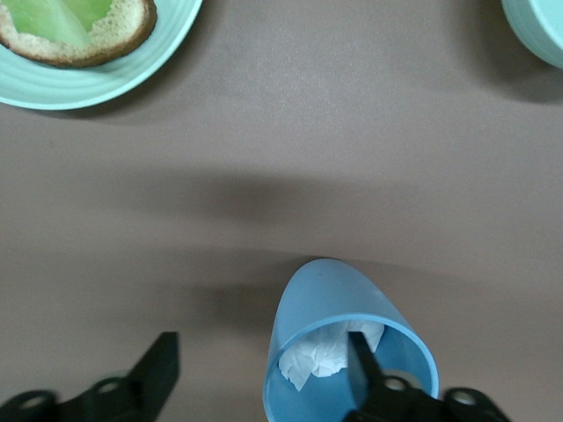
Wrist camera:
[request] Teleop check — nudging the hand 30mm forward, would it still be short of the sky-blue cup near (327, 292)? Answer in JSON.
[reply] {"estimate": false}
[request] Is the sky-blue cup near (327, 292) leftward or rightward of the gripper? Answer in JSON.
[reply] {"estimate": "right"}
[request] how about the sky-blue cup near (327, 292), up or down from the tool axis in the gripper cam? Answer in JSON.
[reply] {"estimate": "up"}
